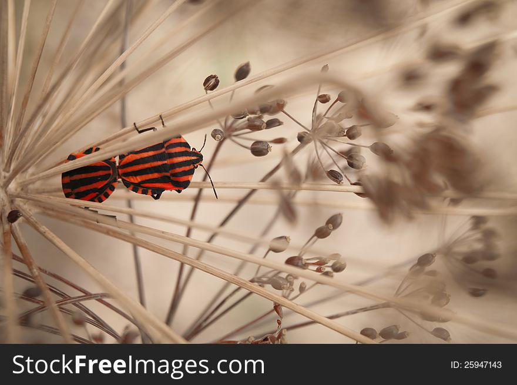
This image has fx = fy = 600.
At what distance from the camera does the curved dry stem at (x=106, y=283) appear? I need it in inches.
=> 3 in.
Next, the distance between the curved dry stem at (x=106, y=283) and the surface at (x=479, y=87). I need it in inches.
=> 2 in.
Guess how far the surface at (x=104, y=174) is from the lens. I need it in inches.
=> 3 in.
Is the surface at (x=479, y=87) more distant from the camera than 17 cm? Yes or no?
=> No.
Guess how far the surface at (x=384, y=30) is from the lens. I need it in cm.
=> 8 cm.
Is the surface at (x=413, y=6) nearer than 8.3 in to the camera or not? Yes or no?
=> Yes.
